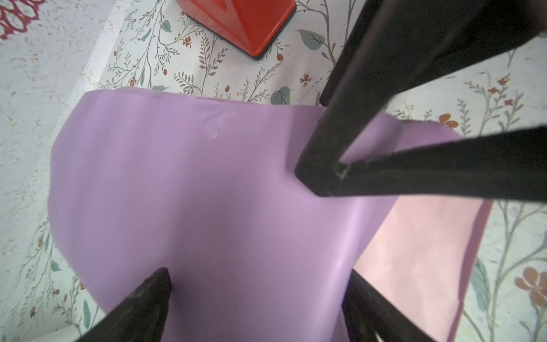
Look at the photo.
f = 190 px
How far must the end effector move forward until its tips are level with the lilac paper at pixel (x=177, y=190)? Approximately 1.7 centimetres.
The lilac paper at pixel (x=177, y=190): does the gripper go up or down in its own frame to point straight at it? Up.
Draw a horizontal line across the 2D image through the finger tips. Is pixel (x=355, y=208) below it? No.
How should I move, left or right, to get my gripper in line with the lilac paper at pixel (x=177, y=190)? left
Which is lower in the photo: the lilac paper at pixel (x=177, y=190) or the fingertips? The fingertips.
